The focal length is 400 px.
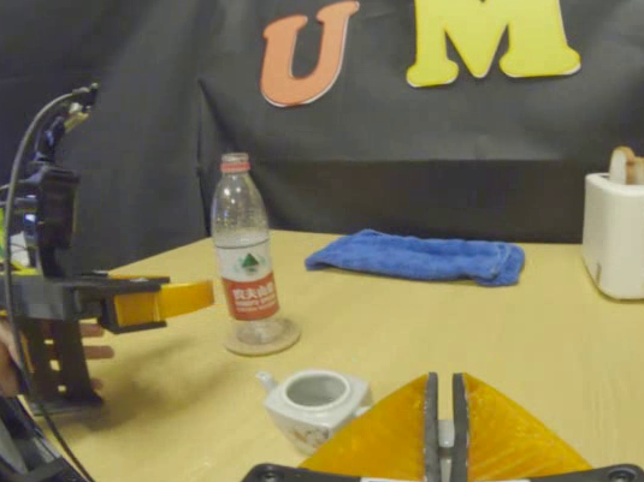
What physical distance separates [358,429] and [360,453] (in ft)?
0.04

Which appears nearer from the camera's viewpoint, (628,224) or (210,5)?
(628,224)

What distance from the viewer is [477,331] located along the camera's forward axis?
15.08 inches

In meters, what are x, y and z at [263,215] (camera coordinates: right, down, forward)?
(-0.063, -0.028, 0.400)

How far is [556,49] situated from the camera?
0.49 metres

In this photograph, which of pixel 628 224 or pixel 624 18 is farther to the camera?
pixel 624 18

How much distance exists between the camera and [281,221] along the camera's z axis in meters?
1.03

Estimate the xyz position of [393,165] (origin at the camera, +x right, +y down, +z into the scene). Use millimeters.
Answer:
(144, -178, 768)

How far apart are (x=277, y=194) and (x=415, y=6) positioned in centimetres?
62.4

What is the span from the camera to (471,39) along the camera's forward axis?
0.61 m

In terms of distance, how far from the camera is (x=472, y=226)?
0.70 m

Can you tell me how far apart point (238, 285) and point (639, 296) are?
467mm

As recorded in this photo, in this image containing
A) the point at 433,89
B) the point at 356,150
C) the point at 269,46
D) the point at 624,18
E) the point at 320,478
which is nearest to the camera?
the point at 320,478

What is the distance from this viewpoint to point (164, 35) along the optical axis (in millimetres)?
1021

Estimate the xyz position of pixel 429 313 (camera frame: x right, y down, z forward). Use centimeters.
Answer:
(12.8, 10.3, 45.2)

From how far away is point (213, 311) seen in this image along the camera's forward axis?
20.77 inches

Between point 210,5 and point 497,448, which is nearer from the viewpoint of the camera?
point 497,448

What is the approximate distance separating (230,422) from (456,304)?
32.0 centimetres

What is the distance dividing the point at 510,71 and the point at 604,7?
233 millimetres

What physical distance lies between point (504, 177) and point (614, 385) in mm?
497

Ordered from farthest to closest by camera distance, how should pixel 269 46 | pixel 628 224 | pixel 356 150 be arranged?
pixel 269 46 > pixel 356 150 > pixel 628 224

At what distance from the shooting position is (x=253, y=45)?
102.1cm

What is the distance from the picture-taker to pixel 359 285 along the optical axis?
57.4cm
